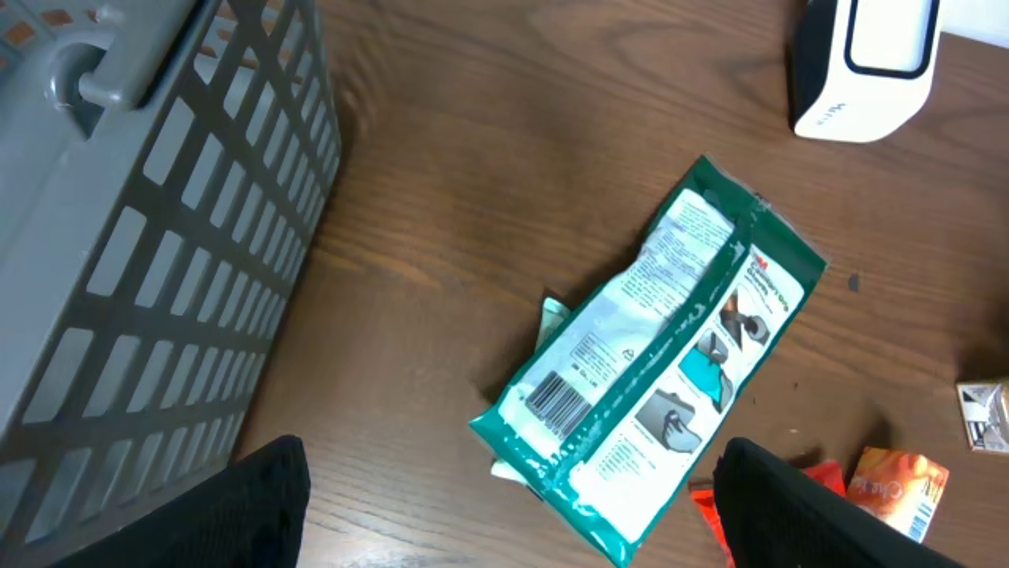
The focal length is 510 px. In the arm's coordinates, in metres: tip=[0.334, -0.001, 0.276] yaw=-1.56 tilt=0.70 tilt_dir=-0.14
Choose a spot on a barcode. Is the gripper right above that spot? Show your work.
Barcode: at (555, 401)
Spot straight below the gripper: (456, 420)
Offset right in the image ≈ 0.063 m
Offset up in the image ≈ 0.014 m
Image right, in the arm's axes = (cos(yaw), sin(yaw)) = (cos(-1.56), sin(-1.56)) = (0.011, -1.000)
Image up, in the arm's axes = (-sin(yaw), cos(yaw)) = (1.000, 0.011)
Move = offset right × image right + offset up × image up = 0.063 × (0.011, -1.000) + 0.014 × (1.000, 0.011) = (0.015, -0.063) m
Target = tip + move = (0.334, -0.001) + (0.015, -0.063) = (0.349, -0.064) m
Distance to move = √(0.015² + (-0.063)²) = 0.065 m
Lined up (within 0.02 m)? 0.065 ≥ 0.02, so no
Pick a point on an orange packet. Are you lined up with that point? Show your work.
Orange packet: at (899, 482)
Spot straight below the gripper: (456, 420)
Offset right in the image ≈ 0.304 m
Offset up in the image ≈ -0.037 m
Image right, in the arm's axes = (cos(yaw), sin(yaw)) = (cos(-1.56), sin(-1.56)) = (0.011, -1.000)
Image up, in the arm's axes = (-sin(yaw), cos(yaw)) = (1.000, 0.011)
Move = offset right × image right + offset up × image up = 0.304 × (0.011, -1.000) + (-0.037) × (1.000, 0.011) = (-0.034, -0.304) m
Target = tip + move = (0.334, -0.001) + (-0.034, -0.304) = (0.300, -0.305) m
Distance to move = √((-0.034)² + (-0.304)²) = 0.306 m
Lined up (within 0.02 m)? 0.306 ≥ 0.02, so no
